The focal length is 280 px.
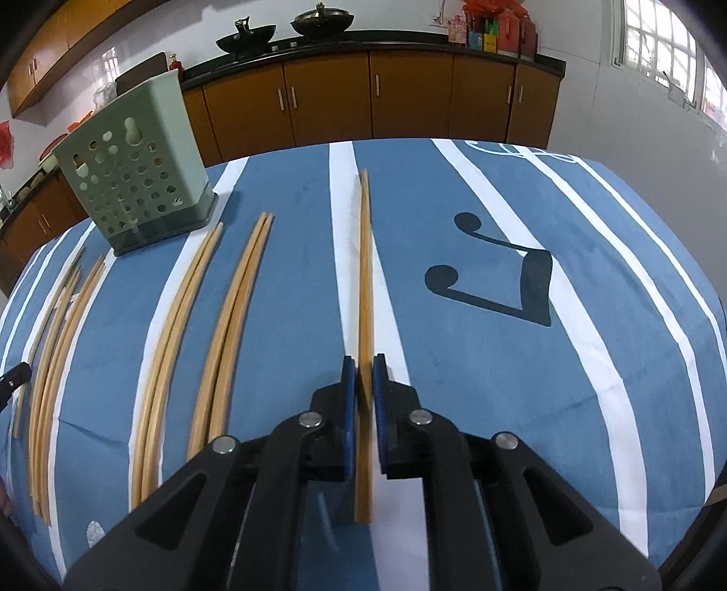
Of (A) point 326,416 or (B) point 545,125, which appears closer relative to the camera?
(A) point 326,416

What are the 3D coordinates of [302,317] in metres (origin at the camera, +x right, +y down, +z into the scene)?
(-0.033, 0.011, 0.153)

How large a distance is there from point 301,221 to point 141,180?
149 millimetres

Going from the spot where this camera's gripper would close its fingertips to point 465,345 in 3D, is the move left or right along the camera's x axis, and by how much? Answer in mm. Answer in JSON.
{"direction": "right", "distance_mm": 53}

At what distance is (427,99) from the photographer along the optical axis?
1094 mm

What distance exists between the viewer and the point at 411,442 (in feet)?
0.221

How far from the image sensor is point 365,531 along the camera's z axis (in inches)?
3.31

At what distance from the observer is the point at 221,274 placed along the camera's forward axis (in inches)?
6.95

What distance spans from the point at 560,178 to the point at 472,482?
372 millimetres

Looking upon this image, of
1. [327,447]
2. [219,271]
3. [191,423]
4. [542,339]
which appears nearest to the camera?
[327,447]

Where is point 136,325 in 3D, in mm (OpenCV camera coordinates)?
(-162, 21, 152)

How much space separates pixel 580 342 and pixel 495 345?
6.3 centimetres

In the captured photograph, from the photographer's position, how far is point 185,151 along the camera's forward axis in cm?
17.3

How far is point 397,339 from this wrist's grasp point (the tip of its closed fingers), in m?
0.025

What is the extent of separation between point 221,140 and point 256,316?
133.4 cm

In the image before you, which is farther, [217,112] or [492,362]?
[217,112]

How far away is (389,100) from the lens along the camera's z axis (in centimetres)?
108.4

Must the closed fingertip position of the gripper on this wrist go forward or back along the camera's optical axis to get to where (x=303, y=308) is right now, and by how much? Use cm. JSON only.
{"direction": "forward", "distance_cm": 2.7}

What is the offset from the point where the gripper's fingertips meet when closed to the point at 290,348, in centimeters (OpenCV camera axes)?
(-3.9, -1.0, 1.1)

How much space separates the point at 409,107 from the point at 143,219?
1.333 metres

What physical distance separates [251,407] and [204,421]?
2.6 centimetres

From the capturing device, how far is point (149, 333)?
14.8 cm

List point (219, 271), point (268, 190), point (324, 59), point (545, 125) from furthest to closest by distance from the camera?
point (545, 125) > point (324, 59) > point (268, 190) > point (219, 271)

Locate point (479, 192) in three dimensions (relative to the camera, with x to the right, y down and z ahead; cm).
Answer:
(11.0, -9.7, 23.3)

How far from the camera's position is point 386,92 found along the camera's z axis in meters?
1.050

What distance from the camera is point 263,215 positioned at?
20.8 centimetres
